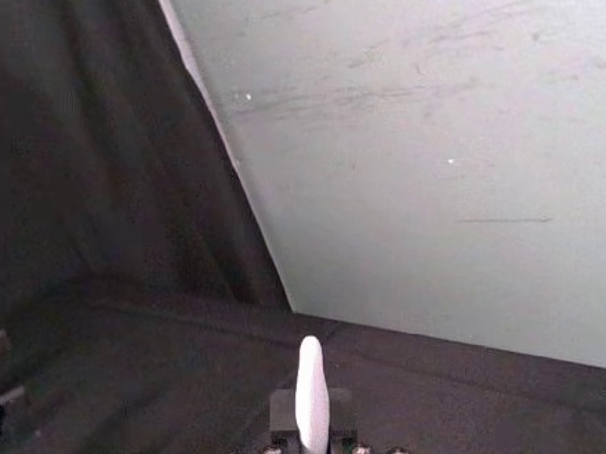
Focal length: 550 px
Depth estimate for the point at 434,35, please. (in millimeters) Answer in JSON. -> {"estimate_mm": 663}
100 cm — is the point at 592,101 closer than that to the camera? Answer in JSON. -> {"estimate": true}
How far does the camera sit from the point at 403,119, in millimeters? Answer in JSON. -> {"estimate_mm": 749}
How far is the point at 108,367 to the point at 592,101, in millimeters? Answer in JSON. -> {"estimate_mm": 615}
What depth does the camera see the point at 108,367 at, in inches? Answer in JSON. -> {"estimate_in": 24.1}
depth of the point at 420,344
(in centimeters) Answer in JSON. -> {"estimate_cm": 47.1}
